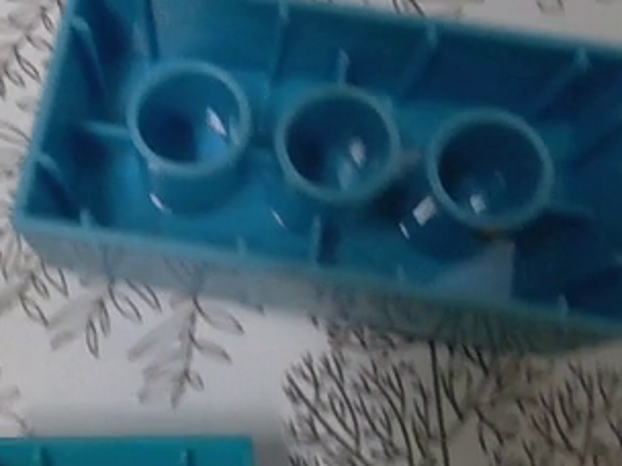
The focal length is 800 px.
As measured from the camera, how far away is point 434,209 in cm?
9.0

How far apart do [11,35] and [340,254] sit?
0.055 meters

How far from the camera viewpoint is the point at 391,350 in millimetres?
103

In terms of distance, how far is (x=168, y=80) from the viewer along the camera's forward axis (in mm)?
87

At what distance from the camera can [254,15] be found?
0.094 meters

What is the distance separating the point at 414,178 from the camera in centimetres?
9.2

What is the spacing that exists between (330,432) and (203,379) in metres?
0.017

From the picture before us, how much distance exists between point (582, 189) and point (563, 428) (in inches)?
1.17

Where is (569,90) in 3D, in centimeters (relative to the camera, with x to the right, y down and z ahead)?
(2.9, -1.6, 9.7)

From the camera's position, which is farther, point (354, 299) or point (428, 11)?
point (428, 11)

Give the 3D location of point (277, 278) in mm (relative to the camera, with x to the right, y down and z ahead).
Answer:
(-4, 5, 86)

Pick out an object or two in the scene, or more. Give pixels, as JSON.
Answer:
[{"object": "long blue brick", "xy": [332, 178]}]

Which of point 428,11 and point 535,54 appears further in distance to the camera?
point 428,11

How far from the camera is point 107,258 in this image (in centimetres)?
8.7

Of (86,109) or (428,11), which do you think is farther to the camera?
(428,11)

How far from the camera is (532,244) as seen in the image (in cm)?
10.3

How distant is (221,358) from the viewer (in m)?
0.100
